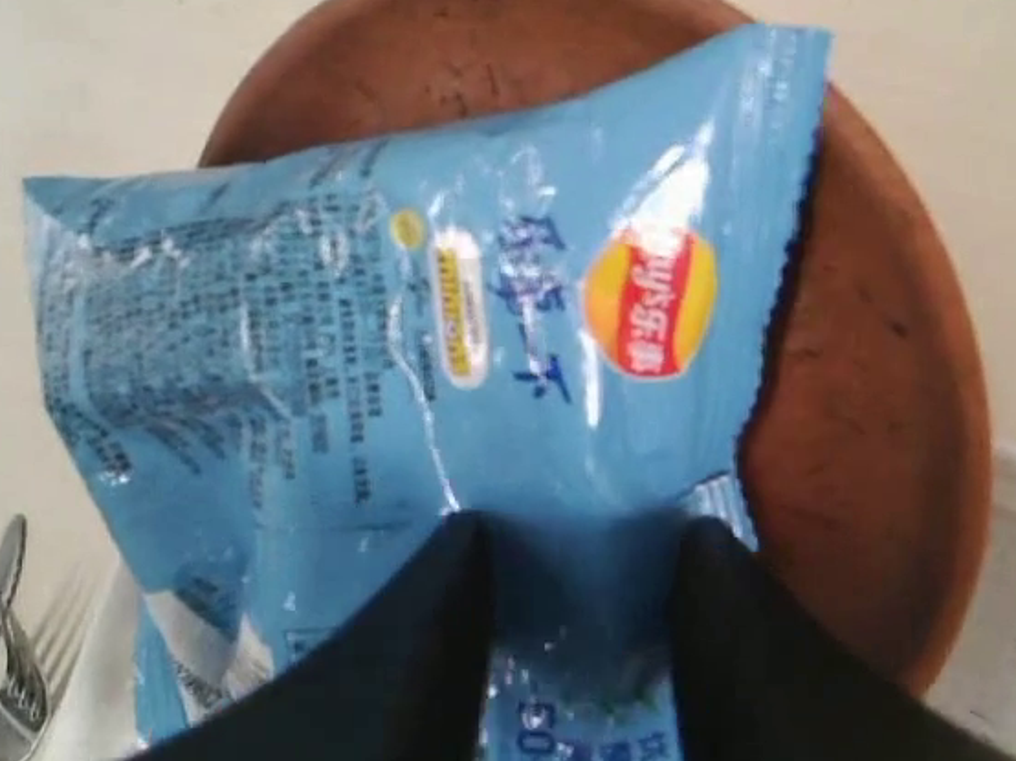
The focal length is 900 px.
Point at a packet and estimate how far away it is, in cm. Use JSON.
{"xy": [312, 352], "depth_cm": 13.1}
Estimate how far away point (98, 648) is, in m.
0.301
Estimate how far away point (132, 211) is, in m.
0.150
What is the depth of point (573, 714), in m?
0.129
